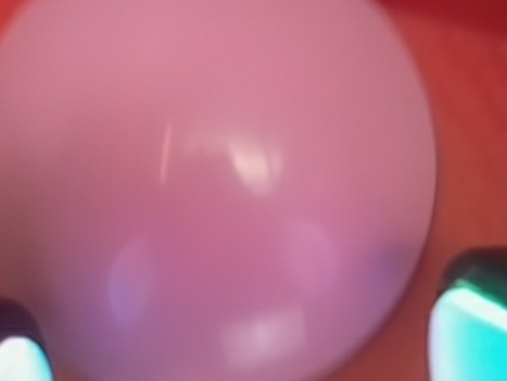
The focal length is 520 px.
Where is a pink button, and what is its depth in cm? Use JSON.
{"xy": [196, 155], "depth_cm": 7.3}
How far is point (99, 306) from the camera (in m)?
0.071
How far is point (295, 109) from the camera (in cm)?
7.4
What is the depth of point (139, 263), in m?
0.072
